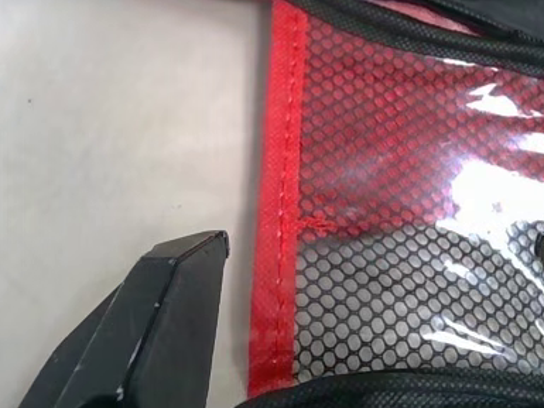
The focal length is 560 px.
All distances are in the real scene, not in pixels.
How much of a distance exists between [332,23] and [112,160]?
7.4 centimetres

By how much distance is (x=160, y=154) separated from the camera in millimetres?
151

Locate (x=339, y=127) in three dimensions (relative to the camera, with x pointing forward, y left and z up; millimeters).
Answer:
(151, -19, 21)

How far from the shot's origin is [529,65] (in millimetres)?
166

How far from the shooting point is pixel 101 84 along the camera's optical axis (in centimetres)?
15.9

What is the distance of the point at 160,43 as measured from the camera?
0.17 metres

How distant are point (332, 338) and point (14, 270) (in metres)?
0.07

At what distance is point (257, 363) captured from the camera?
0.12 meters

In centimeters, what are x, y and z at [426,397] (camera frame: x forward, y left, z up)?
(11.7, -3.3, -4.2)

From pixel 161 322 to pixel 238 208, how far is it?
76mm

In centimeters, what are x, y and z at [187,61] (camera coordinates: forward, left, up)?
(16.4, 2.4, 4.1)

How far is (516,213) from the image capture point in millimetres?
148

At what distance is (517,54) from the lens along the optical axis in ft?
0.54

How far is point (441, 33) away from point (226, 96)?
0.218ft

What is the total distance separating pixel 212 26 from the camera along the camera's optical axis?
0.558 feet

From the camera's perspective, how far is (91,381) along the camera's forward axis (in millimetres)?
63

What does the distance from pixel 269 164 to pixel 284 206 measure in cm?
1.3

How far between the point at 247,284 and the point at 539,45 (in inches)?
4.56
